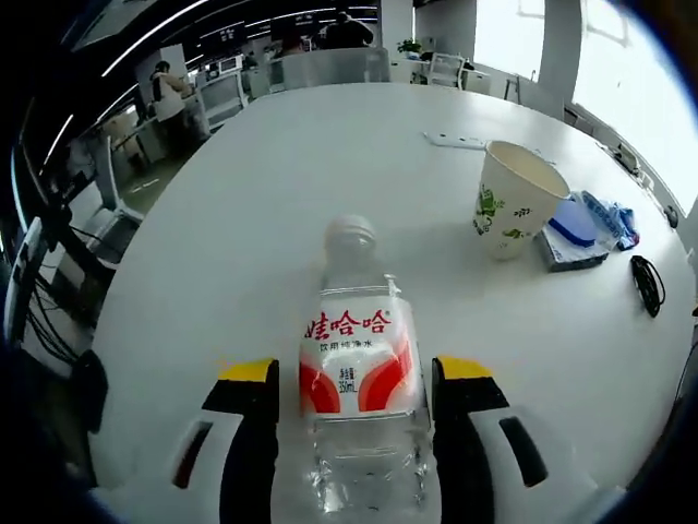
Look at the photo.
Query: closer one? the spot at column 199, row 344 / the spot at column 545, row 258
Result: the spot at column 199, row 344
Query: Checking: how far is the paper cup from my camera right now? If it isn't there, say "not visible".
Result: 4.6 inches
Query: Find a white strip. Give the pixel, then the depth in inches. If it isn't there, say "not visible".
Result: column 453, row 140, 12.1 inches
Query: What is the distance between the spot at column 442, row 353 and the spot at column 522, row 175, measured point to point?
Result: 6.0 inches
